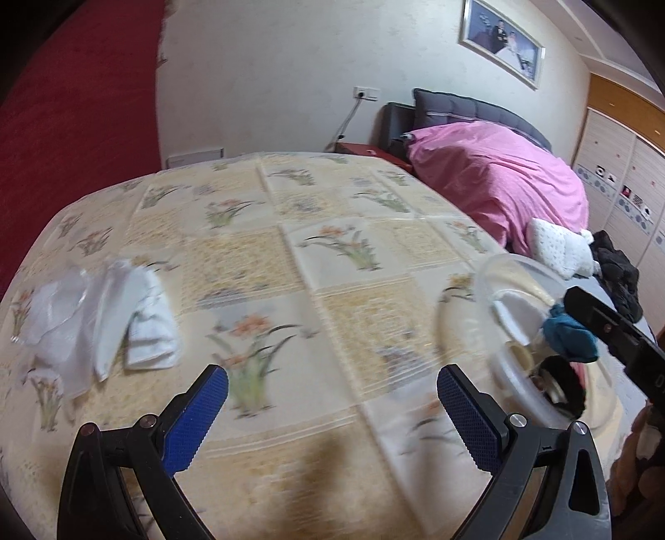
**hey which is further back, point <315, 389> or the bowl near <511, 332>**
The bowl near <511, 332>

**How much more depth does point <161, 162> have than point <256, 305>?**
41.8 in

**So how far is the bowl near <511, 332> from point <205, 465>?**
10.6 in

